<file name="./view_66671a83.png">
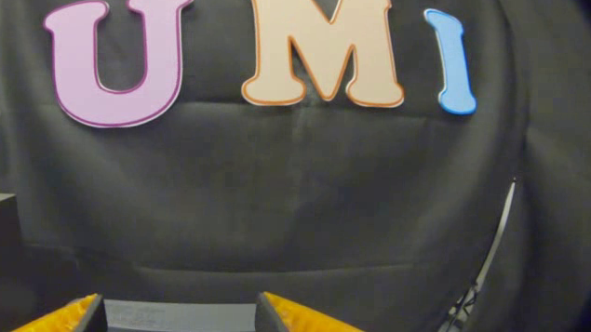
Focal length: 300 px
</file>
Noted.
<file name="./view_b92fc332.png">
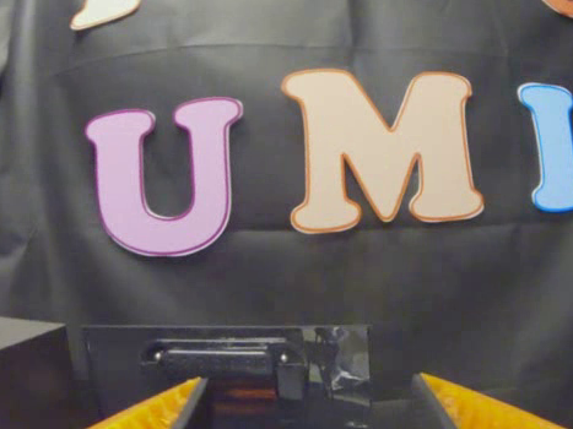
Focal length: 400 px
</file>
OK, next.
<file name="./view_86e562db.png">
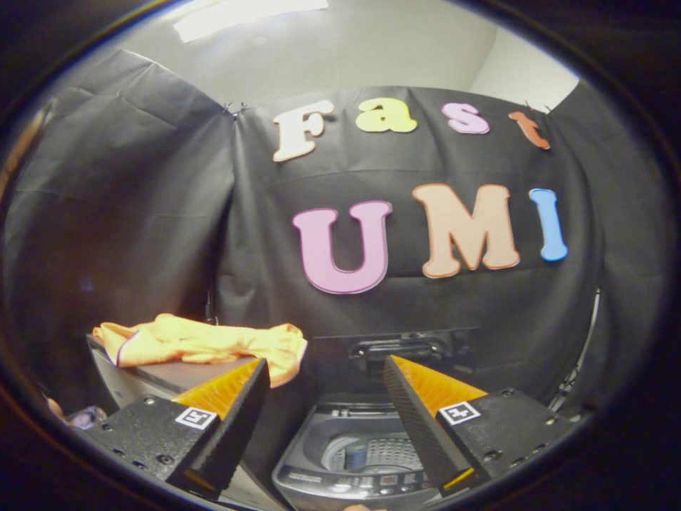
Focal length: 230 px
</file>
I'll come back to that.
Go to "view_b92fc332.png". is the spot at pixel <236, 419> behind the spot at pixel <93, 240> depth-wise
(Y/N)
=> N
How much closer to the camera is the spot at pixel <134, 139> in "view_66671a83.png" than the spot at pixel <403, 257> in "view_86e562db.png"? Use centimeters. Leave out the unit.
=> 16.9
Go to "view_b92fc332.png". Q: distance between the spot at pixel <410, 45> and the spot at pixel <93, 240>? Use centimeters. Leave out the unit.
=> 72.6
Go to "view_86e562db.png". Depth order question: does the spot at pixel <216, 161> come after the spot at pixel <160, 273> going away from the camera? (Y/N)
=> Y
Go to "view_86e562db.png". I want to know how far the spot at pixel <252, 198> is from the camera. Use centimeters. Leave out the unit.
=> 81.4
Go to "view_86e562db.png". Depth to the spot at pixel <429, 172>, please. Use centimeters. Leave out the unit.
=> 66.9
